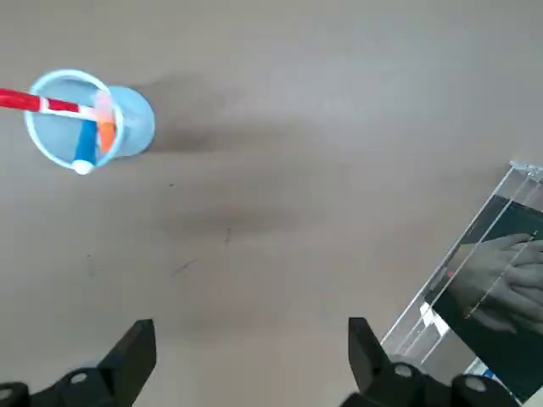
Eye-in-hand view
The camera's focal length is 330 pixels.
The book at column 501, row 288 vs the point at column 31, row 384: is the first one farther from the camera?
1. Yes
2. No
2. No
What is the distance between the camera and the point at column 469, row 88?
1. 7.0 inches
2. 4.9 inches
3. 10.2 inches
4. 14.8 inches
4. 14.8 inches
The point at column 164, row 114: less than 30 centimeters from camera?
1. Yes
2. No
2. No
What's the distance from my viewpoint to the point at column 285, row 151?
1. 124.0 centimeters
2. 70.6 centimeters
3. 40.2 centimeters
3. 40.2 centimeters
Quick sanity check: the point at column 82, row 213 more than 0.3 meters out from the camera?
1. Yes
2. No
1. Yes
